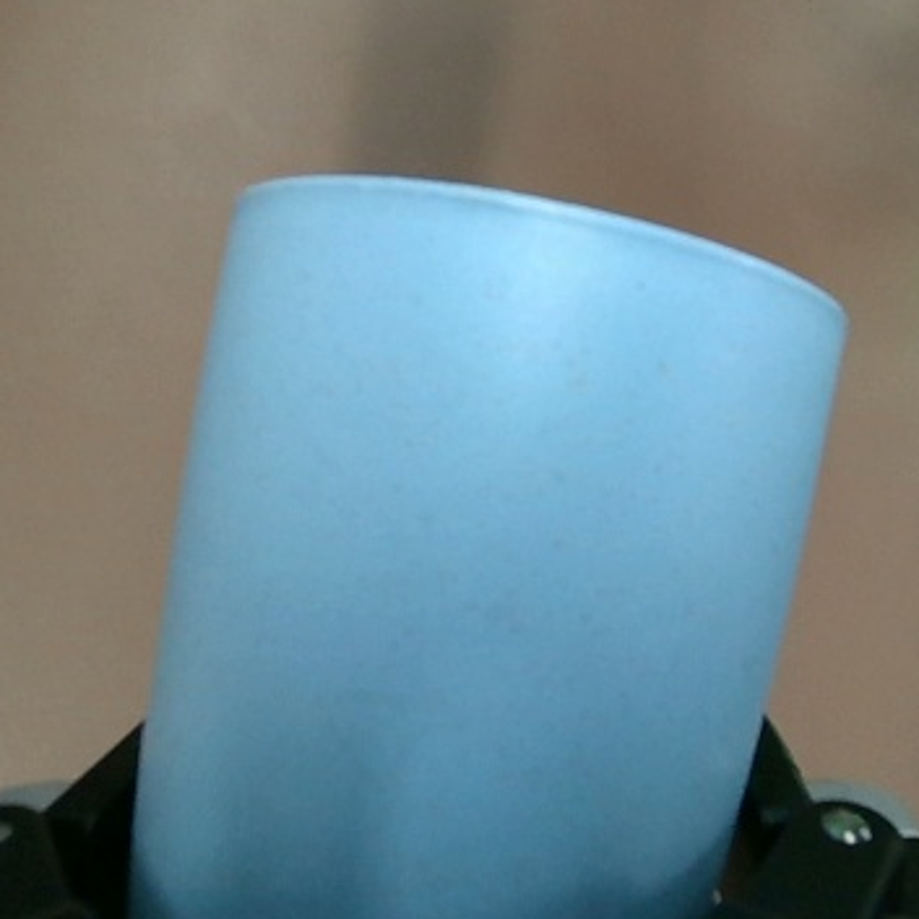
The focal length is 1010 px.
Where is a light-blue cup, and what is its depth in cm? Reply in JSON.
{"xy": [506, 438], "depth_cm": 9.3}
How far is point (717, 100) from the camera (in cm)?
82.2
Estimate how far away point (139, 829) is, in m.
0.111
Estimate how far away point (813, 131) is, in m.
0.843
